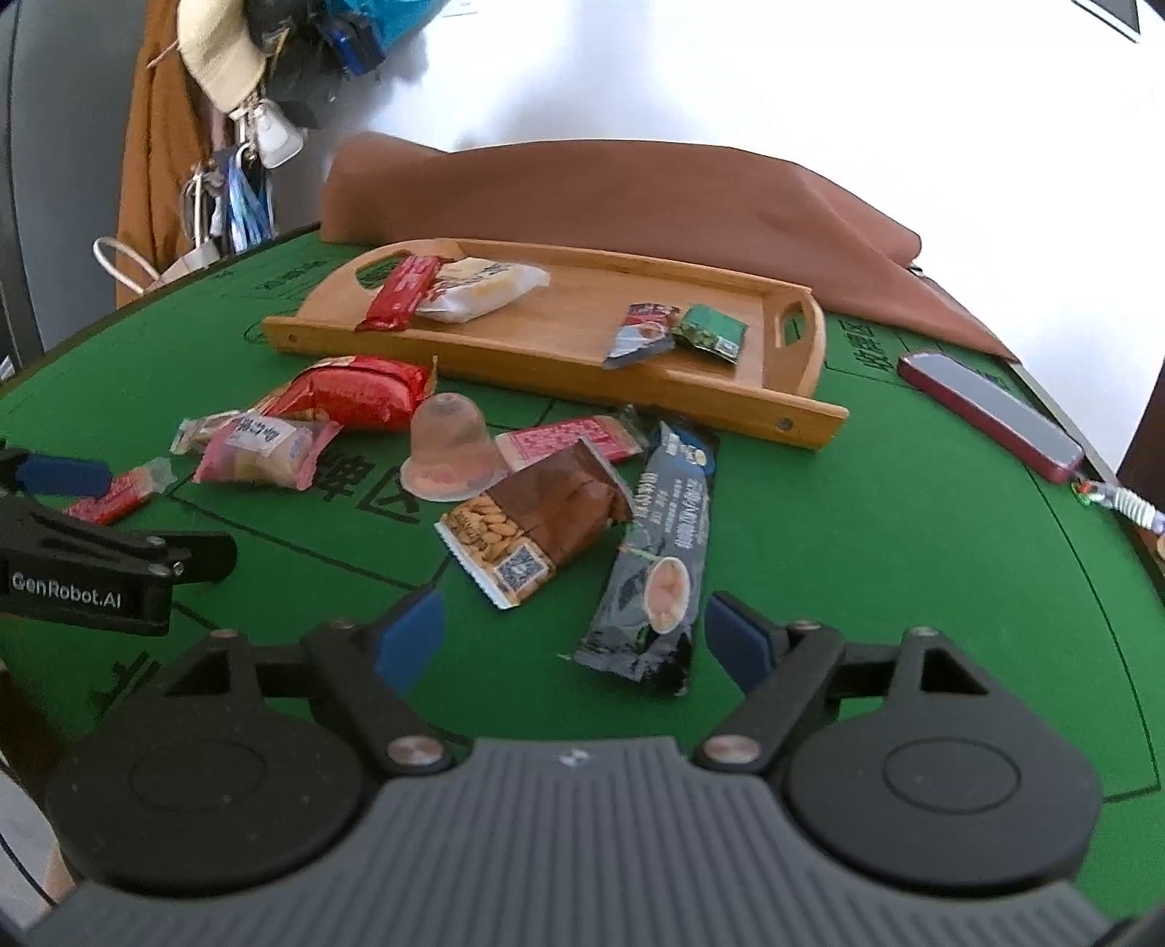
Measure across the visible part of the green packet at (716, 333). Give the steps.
Real size ≈ 4.5 cm
Edges: (680, 317), (743, 345)
Size in pixels = sqrt((743 - 680)^2 + (345 - 317)^2) = 69 px
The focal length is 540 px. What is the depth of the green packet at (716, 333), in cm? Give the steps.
Distance from the camera = focal length * real size / size in pixels = 540 * 4.5 / 69 = 35.2 cm
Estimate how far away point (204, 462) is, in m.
0.22
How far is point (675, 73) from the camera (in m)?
0.80
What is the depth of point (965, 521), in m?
0.23
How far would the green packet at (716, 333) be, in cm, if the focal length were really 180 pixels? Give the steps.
Distance from the camera = focal length * real size / size in pixels = 180 * 4.5 / 69 = 11.7 cm
